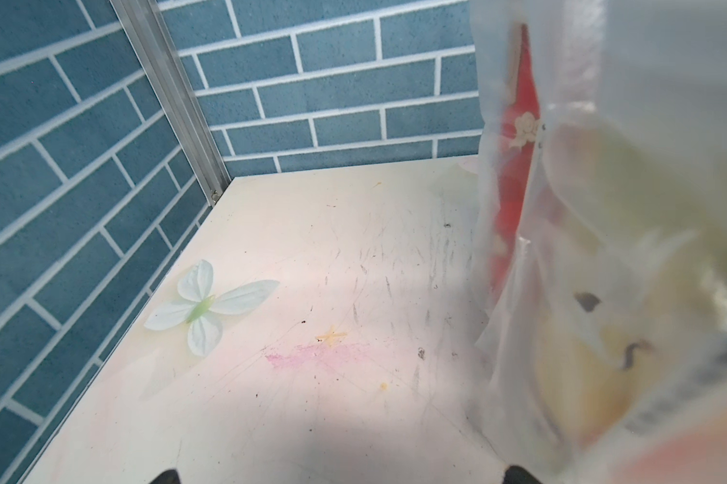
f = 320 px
What's the camera depth reading for the plastic carrier bag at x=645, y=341 (m)? Format: JSON
Answer:
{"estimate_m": 0.081}
Up or down in the image to point at the plastic carrier bag? Format: JSON
Answer:
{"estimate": "up"}
Side offset from my fingertips to the plastic carrier bag (m)? Format: JSON Positive means left.
Answer:
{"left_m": -0.077}
